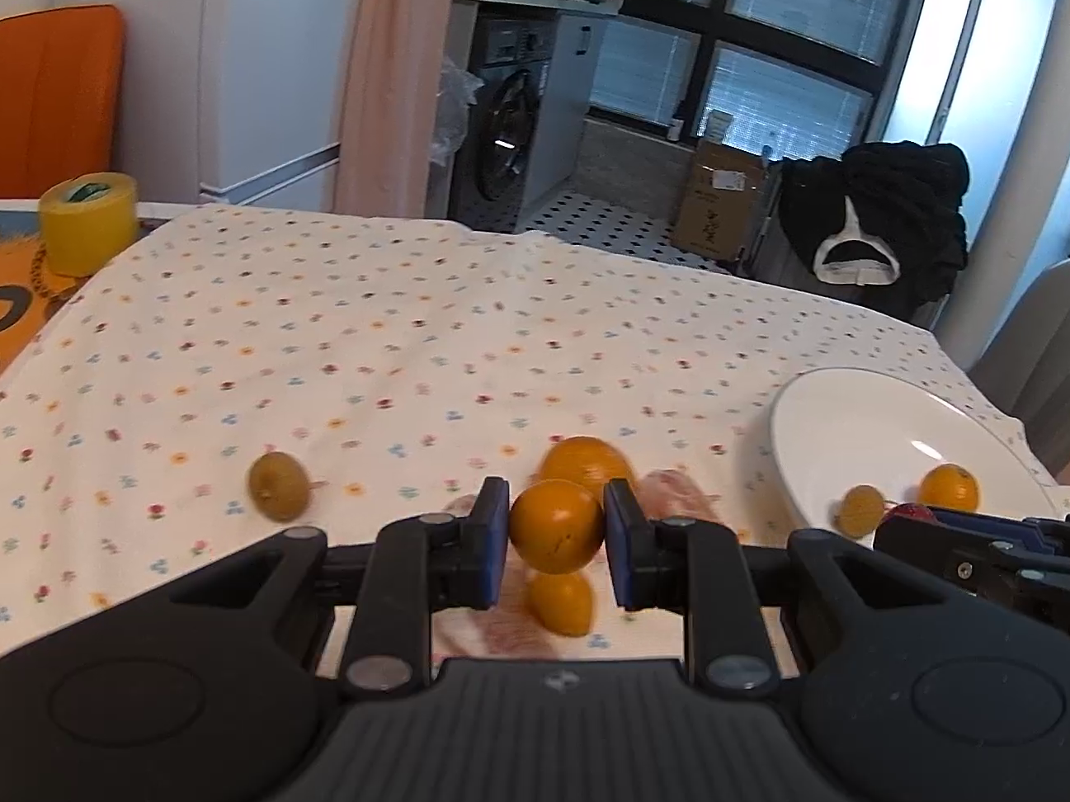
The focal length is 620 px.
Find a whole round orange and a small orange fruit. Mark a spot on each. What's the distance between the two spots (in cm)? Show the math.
Whole round orange: at (554, 516), depth ~ 13.5 cm
Small orange fruit: at (948, 487), depth ~ 28.4 cm
Offset across the image ~ 21.8 cm
Depth offset = 28.4 - 13.5 = 14.9 cm
Straight-line distance = sqrt(offset across the image**2 + depth offset**2) = sqrt(21.8**2 + 14.9**2) = 26.4 cm
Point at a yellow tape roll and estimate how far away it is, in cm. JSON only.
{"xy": [87, 214], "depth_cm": 31.8}
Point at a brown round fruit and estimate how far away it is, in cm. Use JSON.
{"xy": [279, 483], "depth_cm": 22.0}
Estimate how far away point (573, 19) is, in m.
2.029
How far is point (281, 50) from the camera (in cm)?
82.8
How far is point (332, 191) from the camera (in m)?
1.129
